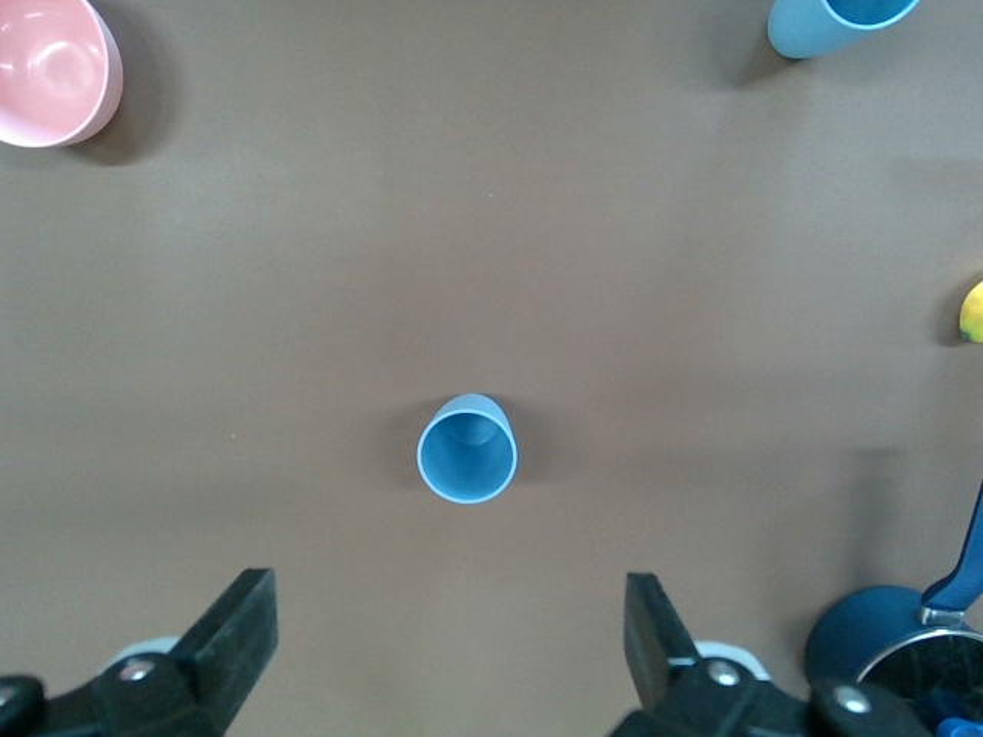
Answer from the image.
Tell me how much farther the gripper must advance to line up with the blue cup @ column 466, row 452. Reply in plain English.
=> Measured along the approach axis, the fingertips are short of the blue cup @ column 466, row 452 by 39.0 centimetres.
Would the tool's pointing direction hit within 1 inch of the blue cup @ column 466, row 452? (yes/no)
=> no
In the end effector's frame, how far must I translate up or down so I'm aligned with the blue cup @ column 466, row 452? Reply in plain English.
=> The up/down move of the end effector in its own frame that lines it up with the blue cup @ column 466, row 452 is 6.2 centimetres down.
